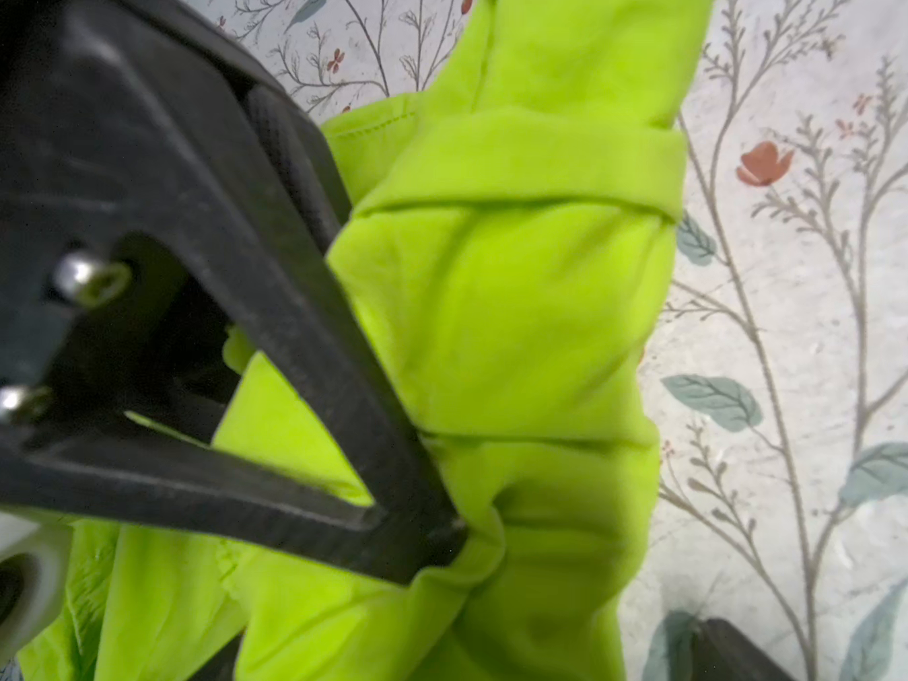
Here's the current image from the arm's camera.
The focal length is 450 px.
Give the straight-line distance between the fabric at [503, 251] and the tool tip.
approx 7.5 centimetres
